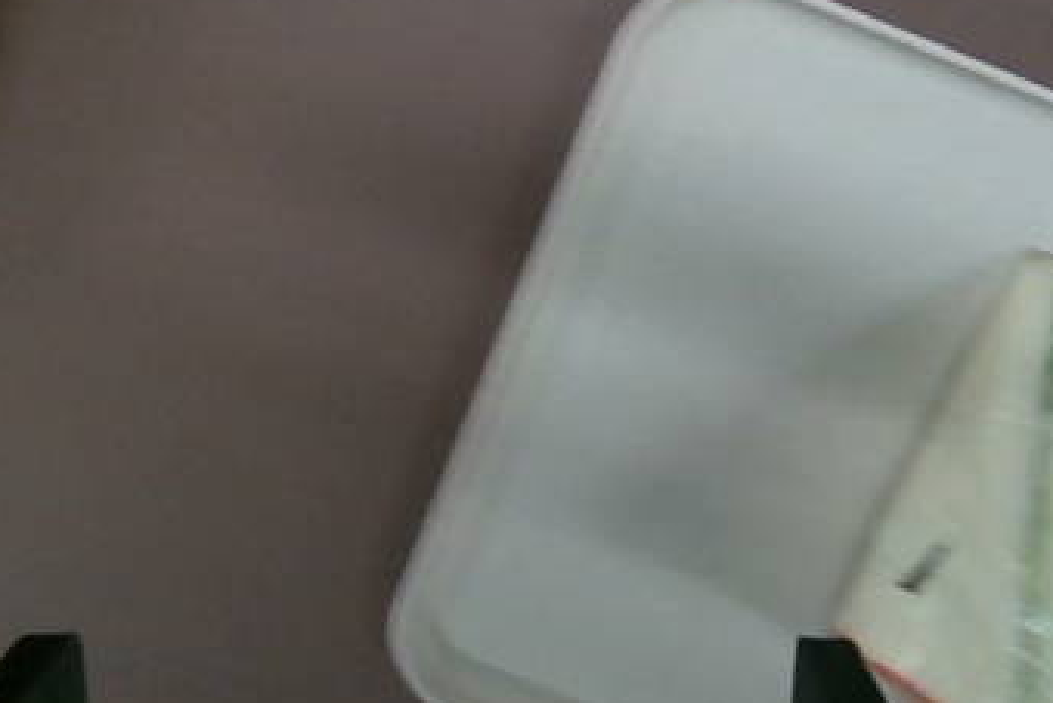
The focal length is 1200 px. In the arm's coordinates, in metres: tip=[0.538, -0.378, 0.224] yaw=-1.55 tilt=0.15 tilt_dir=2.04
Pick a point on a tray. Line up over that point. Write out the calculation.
Tray: pixel (778, 314)
Where the gripper would land: (589, 273)
Offset right in the picture ≈ 0.059 m
Offset up in the picture ≈ -0.011 m
Picture right, in the arm's axes = (cos(yaw), sin(yaw)) = (cos(-1.55), sin(-1.55)) = (0.021, -1.000)
Picture up, in the arm's axes = (-sin(yaw), cos(yaw)) = (1.000, 0.021)
Move = offset right × picture right + offset up × picture up = 0.059 × (0.021, -1.000) + (-0.011) × (1.000, 0.021) = (-0.010, -0.059) m
Target = tip + move = (0.538, -0.378) + (-0.010, -0.059) = (0.528, -0.437) m
Length of the move = √((-0.010)² + (-0.059)²) = 0.060 m
Already lined up (within 0.02 m)? 0.060 ≥ 0.02, so no
